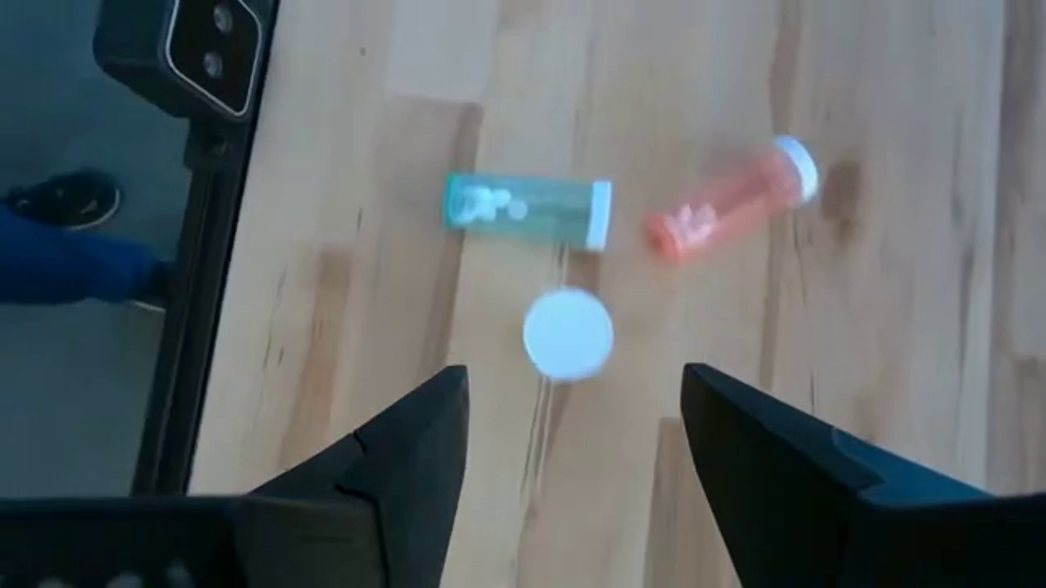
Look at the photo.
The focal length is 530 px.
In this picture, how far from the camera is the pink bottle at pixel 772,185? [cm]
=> ~21.5 centimeters
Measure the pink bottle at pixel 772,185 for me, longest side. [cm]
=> ~6.5 centimeters
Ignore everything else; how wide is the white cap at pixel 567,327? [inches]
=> ~1.0 inches
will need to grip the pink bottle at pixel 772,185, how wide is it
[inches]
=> ~1.0 inches
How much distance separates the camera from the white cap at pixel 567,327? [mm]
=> ~156 millimeters
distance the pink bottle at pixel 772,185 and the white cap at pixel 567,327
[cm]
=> ~11.9 centimeters
